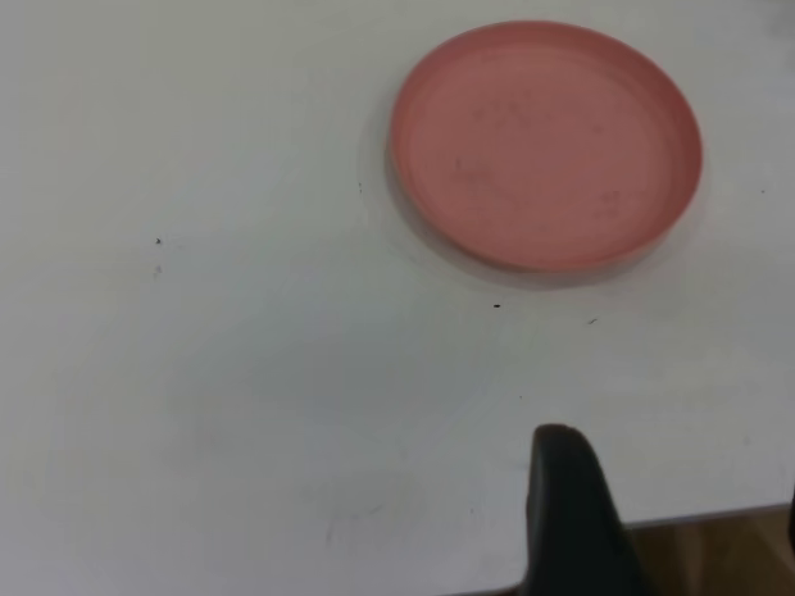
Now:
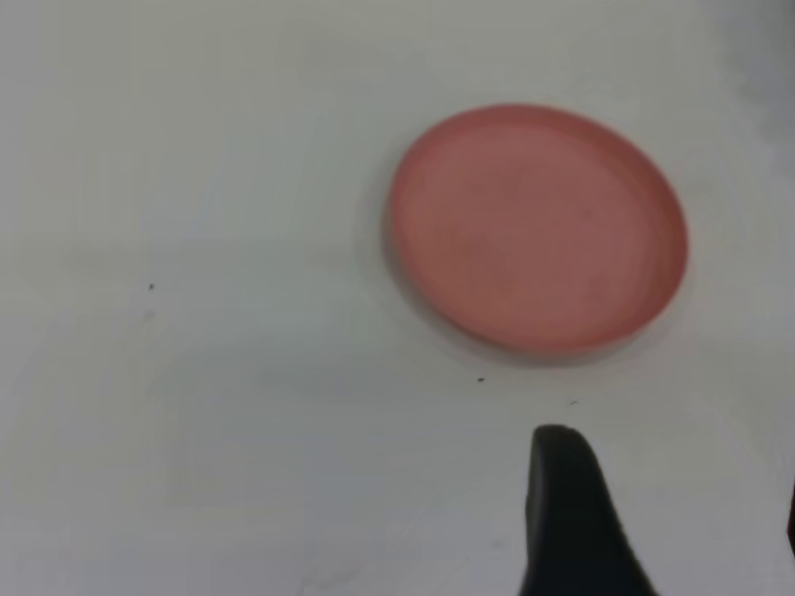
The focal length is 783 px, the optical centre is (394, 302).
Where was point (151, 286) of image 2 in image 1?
[158, 241]
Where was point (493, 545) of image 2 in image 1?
[522, 466]
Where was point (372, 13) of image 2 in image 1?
out of view
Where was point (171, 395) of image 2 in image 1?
[187, 346]
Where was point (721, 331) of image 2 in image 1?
[742, 235]
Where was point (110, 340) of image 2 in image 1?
[122, 297]
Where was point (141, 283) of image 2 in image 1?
[147, 239]
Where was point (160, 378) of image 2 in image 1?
[175, 331]
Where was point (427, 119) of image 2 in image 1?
[422, 48]
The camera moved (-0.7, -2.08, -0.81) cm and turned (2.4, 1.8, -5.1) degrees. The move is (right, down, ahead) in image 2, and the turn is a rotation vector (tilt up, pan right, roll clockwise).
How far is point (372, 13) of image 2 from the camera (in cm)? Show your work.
Same point in image 1: out of view, so can't triangulate
Depth: about 63.0 cm
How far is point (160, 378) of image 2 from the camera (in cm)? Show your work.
Same point in image 1: (175, 331)
Lens distortion: small
With the camera's turn undone = (175, 331) rotated by (-2.4, -1.8, 5.1) degrees = (145, 343)
Disparity in y = 343 - 378 = -35 px
Pixels from centre = 343 - 302 = 41 px
Depth = (focal length * move down - pixels from centre * move ahead) / disparity = (783 * (-2.08) - 41 * (-0.81)) / (-35) = (-1628.64 - (-33.21)) / (-35) = -1595.43 / (-35) = 45.6 cm
